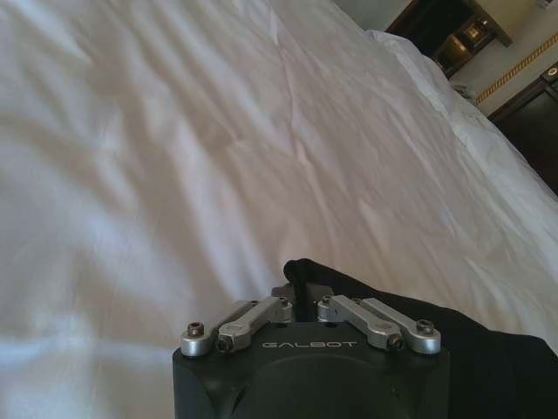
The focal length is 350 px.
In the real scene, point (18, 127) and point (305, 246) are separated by twenty centimetres, point to point.
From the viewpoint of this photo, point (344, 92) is sixty-five centimetres away.
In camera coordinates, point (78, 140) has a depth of twenty-one centimetres.
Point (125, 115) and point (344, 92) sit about forty-nine centimetres from each other.
